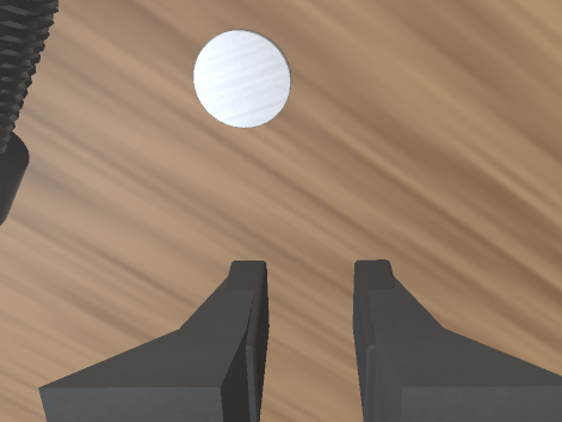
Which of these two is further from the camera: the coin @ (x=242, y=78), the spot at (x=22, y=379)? The spot at (x=22, y=379) is further.
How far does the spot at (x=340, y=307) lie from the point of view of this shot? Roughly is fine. About 13 centimeters.
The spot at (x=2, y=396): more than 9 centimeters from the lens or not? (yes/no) yes
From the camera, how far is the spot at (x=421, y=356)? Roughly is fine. The spot at (x=421, y=356) sits about 8 centimeters away.
